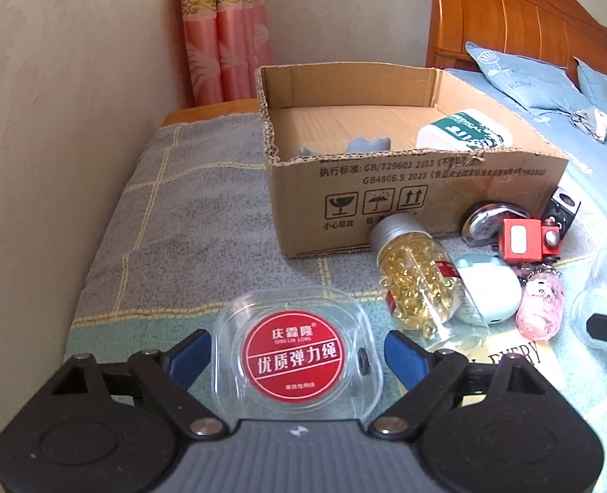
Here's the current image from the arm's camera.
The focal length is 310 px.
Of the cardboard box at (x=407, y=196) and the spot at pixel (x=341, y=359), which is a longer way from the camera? the cardboard box at (x=407, y=196)
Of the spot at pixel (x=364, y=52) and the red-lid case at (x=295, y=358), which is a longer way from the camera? the spot at pixel (x=364, y=52)
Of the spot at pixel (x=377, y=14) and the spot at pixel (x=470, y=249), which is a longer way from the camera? the spot at pixel (x=377, y=14)
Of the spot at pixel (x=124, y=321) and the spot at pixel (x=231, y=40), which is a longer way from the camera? the spot at pixel (x=231, y=40)
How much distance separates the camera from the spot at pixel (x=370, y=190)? 180 mm
